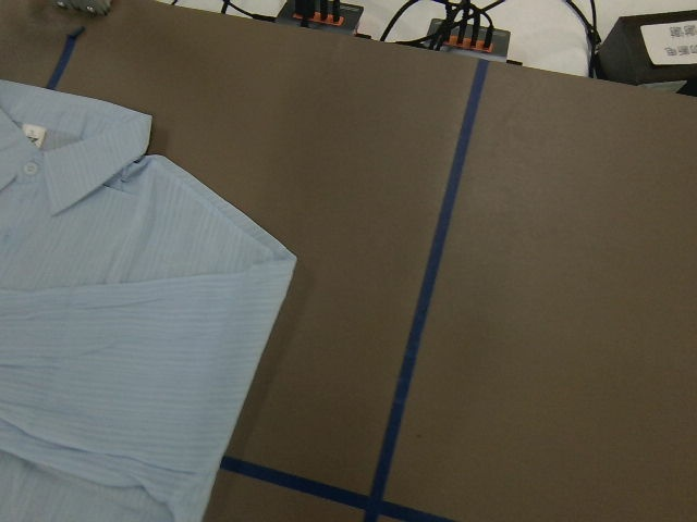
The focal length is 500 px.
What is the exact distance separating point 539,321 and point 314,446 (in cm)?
20.4

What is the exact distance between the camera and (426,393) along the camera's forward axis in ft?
1.296

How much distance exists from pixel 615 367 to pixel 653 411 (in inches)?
1.63

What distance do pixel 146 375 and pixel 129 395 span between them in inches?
0.78

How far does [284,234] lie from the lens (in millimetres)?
438

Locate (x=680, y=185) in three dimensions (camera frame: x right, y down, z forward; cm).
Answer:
(28.3, -6.3, 43.0)

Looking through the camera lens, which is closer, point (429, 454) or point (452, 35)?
point (429, 454)

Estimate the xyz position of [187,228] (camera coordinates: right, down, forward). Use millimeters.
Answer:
(-143, -27, 444)

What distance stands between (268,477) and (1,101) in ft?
1.439

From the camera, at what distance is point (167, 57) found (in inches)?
19.46

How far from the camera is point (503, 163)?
1.457 ft

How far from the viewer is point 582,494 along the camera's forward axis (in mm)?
370

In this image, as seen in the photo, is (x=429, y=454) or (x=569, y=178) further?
(x=569, y=178)

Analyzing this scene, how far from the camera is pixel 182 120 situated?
18.68 inches

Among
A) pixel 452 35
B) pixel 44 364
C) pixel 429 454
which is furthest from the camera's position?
pixel 452 35

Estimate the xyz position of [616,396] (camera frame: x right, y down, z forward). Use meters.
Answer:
(0.205, 0.106, 0.387)

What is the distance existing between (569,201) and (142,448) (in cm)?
40.1

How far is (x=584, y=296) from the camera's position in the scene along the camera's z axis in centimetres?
40.9

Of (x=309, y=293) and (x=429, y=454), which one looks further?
(x=309, y=293)

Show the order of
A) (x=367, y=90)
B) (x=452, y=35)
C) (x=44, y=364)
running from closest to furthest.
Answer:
(x=44, y=364) < (x=367, y=90) < (x=452, y=35)

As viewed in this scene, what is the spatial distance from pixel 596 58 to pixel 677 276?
0.964 feet

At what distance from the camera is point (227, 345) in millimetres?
412

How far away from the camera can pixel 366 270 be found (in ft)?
1.395
